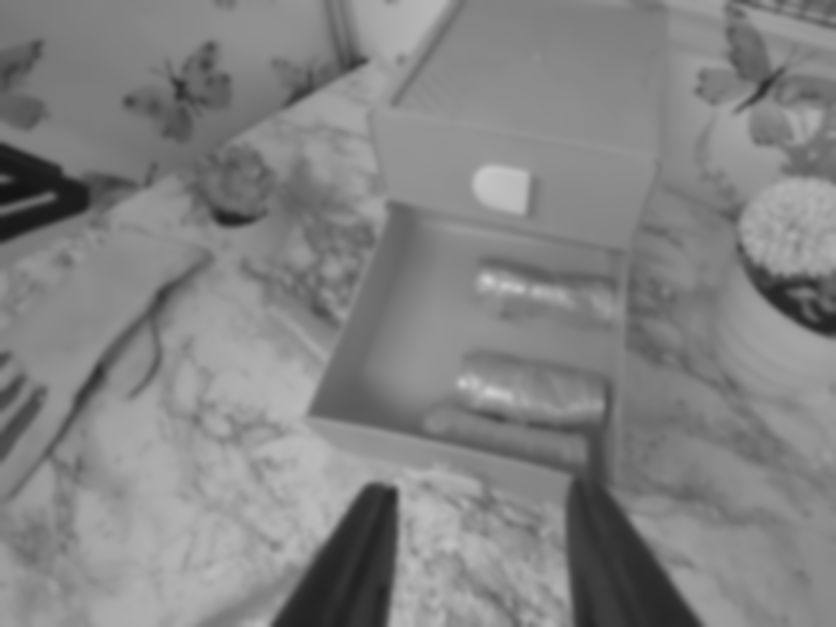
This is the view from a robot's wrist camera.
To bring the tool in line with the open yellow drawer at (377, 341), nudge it left.
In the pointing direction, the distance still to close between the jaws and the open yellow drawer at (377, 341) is 23cm.
